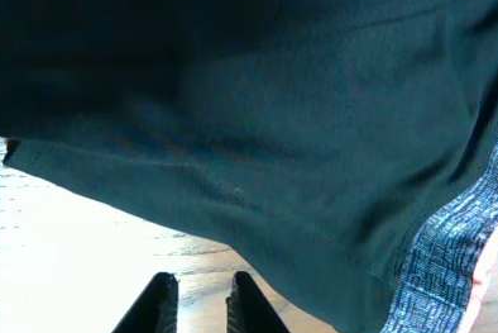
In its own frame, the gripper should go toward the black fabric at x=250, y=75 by 21 mm right and 29 mm up.
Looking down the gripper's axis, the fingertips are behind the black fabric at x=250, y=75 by 79 mm.
